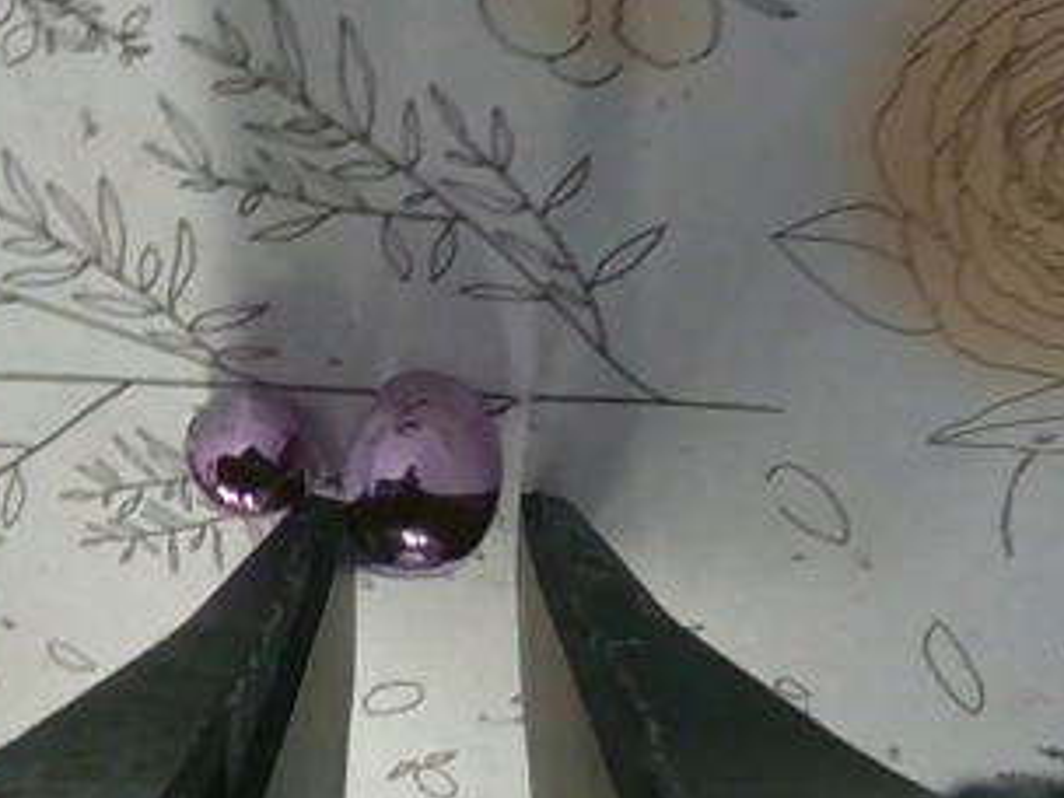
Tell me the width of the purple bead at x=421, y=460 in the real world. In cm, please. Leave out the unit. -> 1.5
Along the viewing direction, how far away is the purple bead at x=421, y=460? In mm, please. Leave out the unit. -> 139
